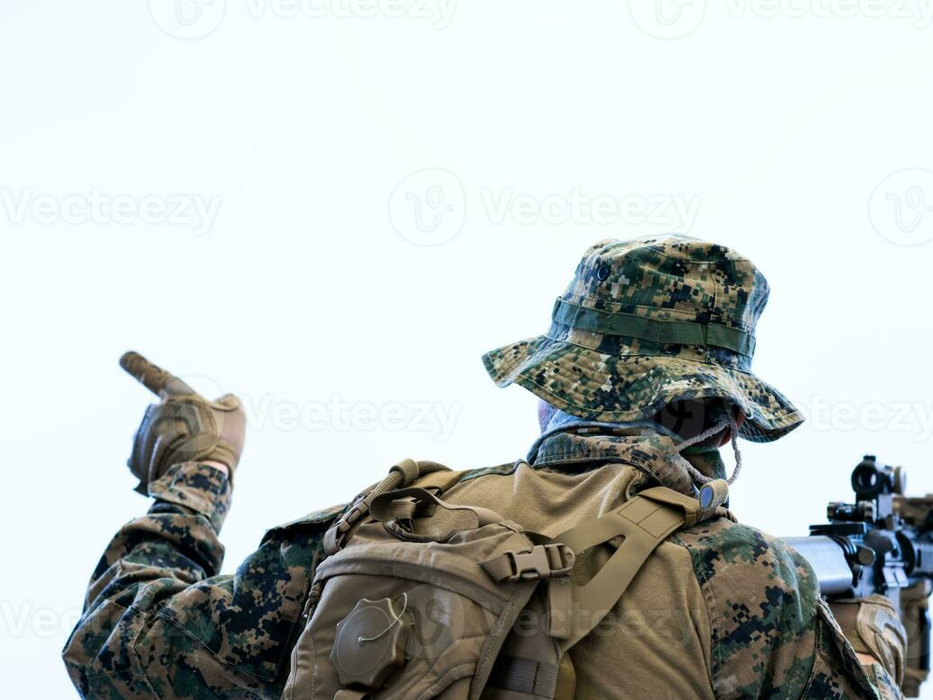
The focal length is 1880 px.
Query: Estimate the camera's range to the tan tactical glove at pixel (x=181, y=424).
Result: 204 cm
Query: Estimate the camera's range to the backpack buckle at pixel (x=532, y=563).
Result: 158 cm
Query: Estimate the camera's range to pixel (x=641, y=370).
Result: 172 cm
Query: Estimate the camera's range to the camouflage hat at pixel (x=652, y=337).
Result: 174 cm
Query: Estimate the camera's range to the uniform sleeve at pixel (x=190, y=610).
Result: 177 cm
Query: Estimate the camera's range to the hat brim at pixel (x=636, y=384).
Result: 171 cm
